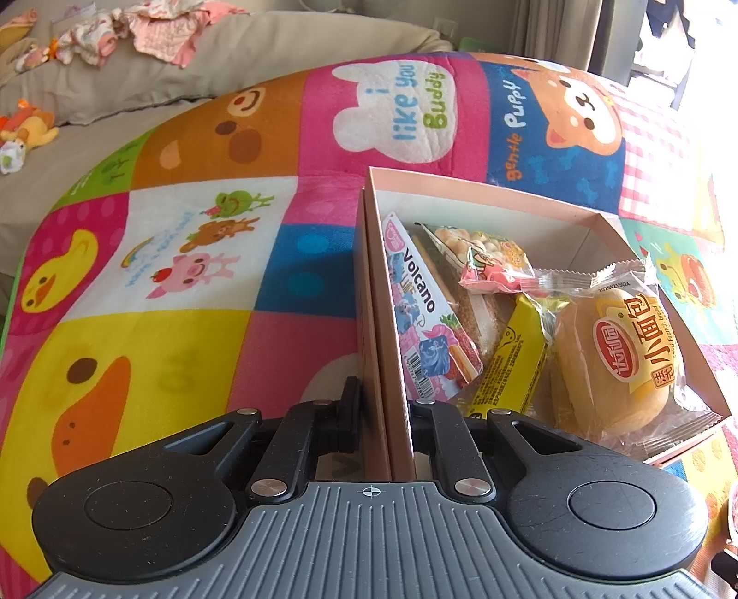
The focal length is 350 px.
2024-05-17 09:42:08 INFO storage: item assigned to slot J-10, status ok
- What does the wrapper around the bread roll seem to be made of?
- It seems to be made of clear plastic film.
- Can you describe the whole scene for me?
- A black and grey gripper is at the edge of an open box holding several packaged snacks. The box rests on a colourful surface printed with cartoon animals. Behind it is a beige sofa with some clothes and soft toys on it.
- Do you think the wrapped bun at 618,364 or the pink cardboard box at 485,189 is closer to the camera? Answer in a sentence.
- In the depth comparison of the wrapped bun at 618,364 and the pink cardboard box at 485,189, the closer one is the wrapped bun.
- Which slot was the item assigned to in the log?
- The item was assigned to slot J-10.
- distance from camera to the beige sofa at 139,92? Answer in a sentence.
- From where the picture was taken, the beige sofa at 139,92 is about 72.2 centimeters away.
